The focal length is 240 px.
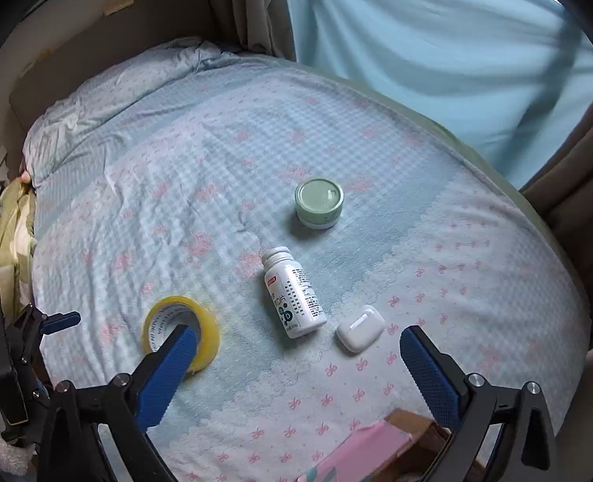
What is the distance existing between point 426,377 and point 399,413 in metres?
0.199

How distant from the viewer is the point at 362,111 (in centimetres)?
49.3

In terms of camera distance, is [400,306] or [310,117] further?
[310,117]

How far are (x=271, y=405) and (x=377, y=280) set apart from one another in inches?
7.81

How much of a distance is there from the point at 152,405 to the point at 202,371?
8.29 inches

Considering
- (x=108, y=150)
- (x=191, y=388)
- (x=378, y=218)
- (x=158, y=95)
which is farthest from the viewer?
(x=158, y=95)

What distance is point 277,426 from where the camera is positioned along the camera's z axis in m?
0.205

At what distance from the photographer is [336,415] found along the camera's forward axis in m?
0.214

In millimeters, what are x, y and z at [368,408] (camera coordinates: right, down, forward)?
(82, 188, 217)

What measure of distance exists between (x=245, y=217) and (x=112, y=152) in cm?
45.3

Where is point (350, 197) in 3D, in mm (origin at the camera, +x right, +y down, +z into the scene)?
(82, -67, 361)

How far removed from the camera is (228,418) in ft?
0.682

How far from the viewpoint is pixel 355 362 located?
0.800 ft

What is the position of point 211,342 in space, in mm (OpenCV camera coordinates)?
(-95, 112, 242)

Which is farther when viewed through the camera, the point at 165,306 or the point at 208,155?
the point at 208,155

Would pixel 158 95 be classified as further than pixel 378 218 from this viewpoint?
Yes

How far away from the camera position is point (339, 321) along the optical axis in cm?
26.8

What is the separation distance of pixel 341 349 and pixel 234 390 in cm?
13.2

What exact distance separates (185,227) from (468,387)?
14.82 inches

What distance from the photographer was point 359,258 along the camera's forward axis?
30.8cm

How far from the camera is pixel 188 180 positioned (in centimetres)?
39.2

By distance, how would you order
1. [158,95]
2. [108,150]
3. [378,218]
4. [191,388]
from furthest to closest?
[158,95], [108,150], [378,218], [191,388]

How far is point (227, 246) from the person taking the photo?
32.7 cm
